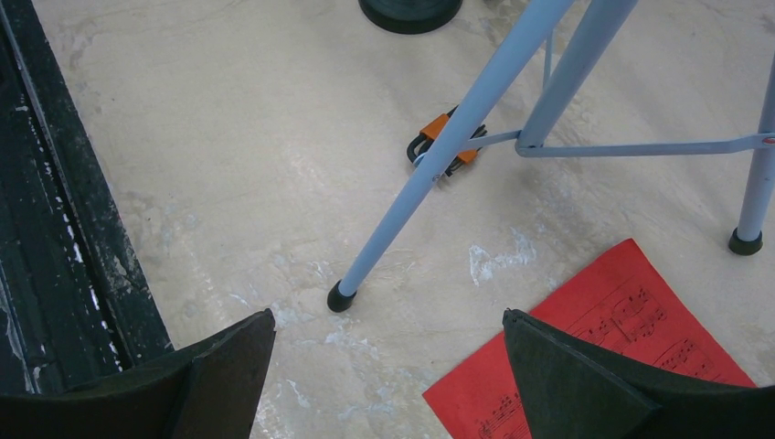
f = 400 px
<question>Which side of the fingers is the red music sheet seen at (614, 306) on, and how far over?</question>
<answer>Just about 178 mm to the right.</answer>
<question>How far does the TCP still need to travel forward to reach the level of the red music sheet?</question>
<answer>Still 102 mm.</answer>
